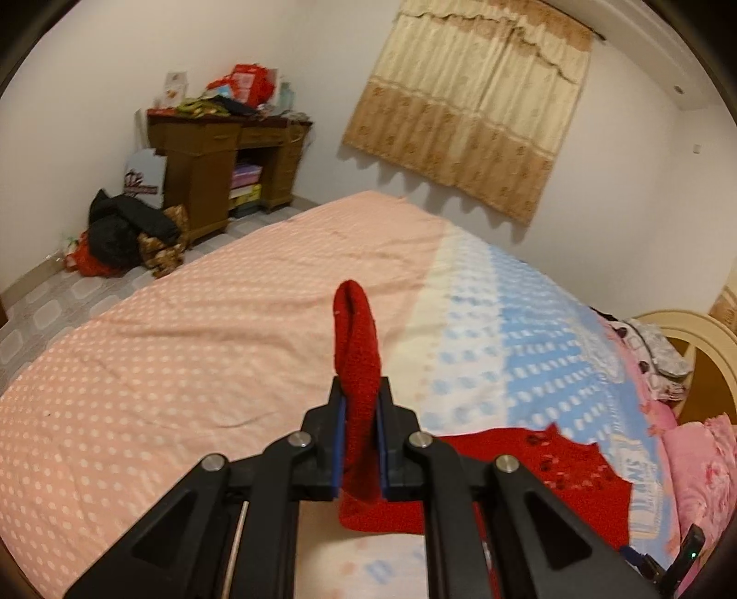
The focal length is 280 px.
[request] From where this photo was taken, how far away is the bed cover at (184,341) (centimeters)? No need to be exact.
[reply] 30 centimeters
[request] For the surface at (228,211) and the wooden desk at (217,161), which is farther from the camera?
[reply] The surface at (228,211)
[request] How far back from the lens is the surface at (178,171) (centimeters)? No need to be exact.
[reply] 114 centimeters
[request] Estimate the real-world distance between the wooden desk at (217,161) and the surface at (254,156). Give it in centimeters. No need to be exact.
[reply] 56 centimeters
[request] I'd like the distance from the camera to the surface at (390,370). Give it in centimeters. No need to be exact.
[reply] 40 centimeters
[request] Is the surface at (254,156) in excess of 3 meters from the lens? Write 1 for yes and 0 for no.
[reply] 0
